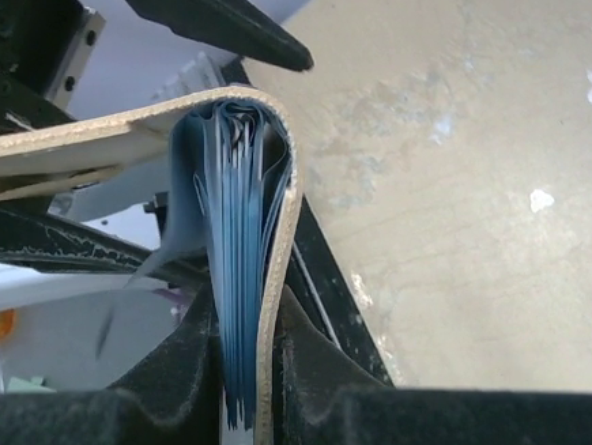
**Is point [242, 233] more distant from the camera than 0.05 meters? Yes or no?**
yes

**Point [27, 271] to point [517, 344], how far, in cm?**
38.6 centimeters

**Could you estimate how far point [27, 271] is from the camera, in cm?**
39.5 centimeters

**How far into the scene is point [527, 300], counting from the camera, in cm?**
43.4 centimeters

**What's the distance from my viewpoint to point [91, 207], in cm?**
73.9 centimeters

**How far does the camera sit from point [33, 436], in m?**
0.031 meters

